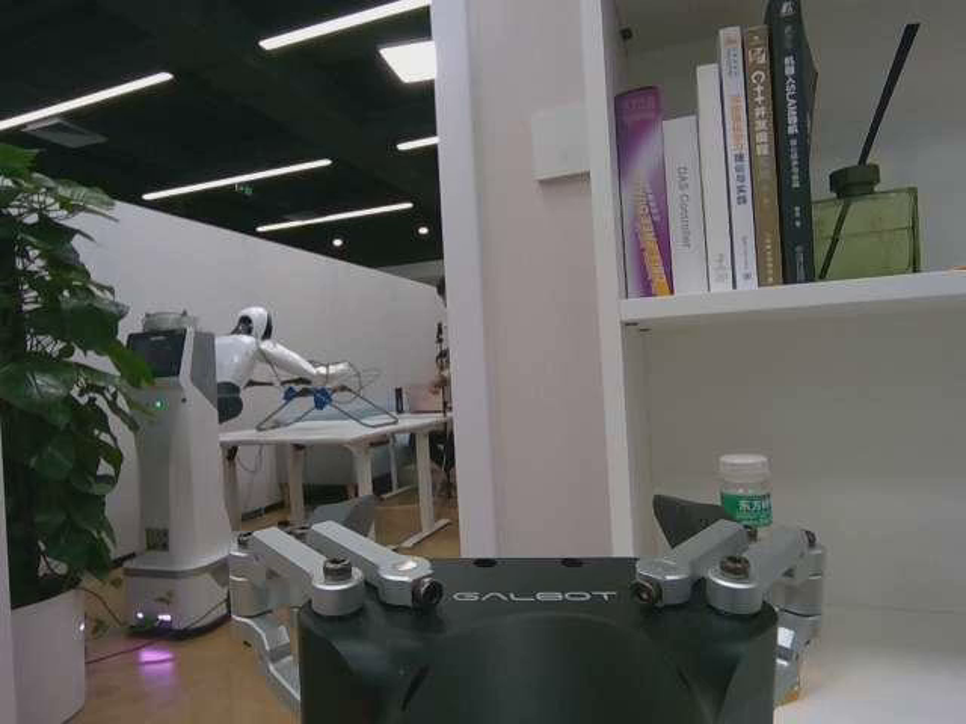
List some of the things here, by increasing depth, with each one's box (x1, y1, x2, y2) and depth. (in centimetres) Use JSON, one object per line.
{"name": "clear plastic bottle", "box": [718, 454, 773, 535], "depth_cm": 49.5}
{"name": "black book", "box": [765, 0, 817, 284], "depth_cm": 50.6}
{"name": "brown book", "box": [744, 26, 782, 287], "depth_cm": 51.4}
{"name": "white book", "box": [718, 27, 758, 290], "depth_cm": 52.1}
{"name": "white book", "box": [696, 63, 734, 291], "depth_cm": 52.8}
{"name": "green glass bottle", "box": [814, 164, 921, 279], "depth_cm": 53.6}
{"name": "white book", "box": [663, 115, 708, 294], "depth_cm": 54.3}
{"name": "purple book", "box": [616, 86, 673, 297], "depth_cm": 55.4}
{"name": "green potted plant", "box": [0, 143, 151, 724], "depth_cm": 174.1}
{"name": "white plant pot", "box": [12, 590, 86, 724], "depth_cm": 178.0}
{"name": "white robot", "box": [124, 312, 232, 632], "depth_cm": 232.3}
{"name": "white robot", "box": [216, 306, 355, 422], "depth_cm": 281.2}
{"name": "white table", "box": [219, 413, 450, 548], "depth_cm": 300.6}

